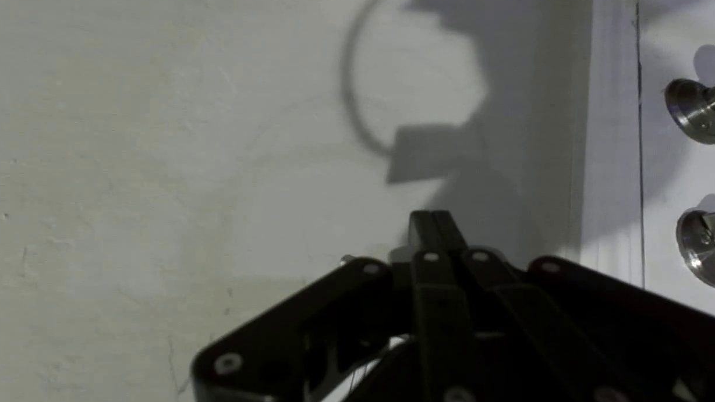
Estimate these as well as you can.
> How far back from the lens is the surface at (88, 228)?
A) 0.345m
B) 0.243m
B) 0.243m
> What distance separates the surface at (290, 346) from the surface at (247, 208)?
A) 0.188m
B) 0.361m
C) 0.051m
D) 0.098m
A) 0.188m
> Which is nearest the camera out of the surface at (193, 181) and the surface at (595, 390)?
A) the surface at (193, 181)
B) the surface at (595, 390)
B) the surface at (595, 390)
> Tell me whether the surface at (200, 157) is closer to the camera than the surface at (290, 346).
A) Yes
B) No
B) No
> From where the camera stands, is the surface at (247, 208) or the surface at (399, 270) closer?
A) the surface at (247, 208)
B) the surface at (399, 270)
B) the surface at (399, 270)
> Distance between the surface at (88, 228) and the surface at (595, 390) please
A) 0.259m
B) 0.159m
C) 0.420m
A) 0.259m
